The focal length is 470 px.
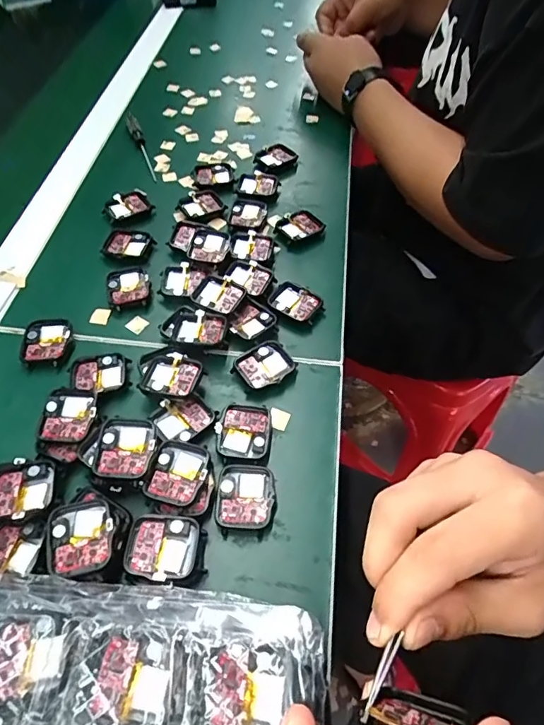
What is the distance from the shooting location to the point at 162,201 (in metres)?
0.505

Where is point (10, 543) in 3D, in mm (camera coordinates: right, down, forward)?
(-166, 115, 301)

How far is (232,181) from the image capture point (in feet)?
1.705

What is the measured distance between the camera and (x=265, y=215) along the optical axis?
484mm

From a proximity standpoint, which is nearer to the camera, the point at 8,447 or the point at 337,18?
the point at 8,447

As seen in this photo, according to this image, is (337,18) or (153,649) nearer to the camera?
(153,649)

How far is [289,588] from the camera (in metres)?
0.295

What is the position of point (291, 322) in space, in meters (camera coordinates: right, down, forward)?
(0.017, -0.034, 0.407)

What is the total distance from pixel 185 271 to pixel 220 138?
237 mm

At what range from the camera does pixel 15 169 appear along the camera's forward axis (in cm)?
54.5

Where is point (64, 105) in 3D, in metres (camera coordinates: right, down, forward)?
(-0.261, -0.323, 0.596)

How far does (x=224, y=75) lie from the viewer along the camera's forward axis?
661 millimetres

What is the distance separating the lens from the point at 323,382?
382 mm

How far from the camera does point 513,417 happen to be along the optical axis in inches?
51.92

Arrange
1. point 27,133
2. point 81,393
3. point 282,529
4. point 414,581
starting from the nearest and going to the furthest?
point 414,581 → point 282,529 → point 81,393 → point 27,133

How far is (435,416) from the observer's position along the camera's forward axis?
80.4 cm

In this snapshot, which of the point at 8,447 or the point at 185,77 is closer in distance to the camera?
the point at 8,447

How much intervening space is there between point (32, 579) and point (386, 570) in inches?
7.48

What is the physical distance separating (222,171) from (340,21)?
1.076 feet

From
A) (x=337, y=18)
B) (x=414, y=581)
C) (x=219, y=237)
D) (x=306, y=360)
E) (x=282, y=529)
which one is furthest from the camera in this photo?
(x=337, y=18)

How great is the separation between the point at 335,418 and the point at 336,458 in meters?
0.031

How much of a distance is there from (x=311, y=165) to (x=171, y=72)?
0.297 metres

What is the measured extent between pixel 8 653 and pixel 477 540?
219mm
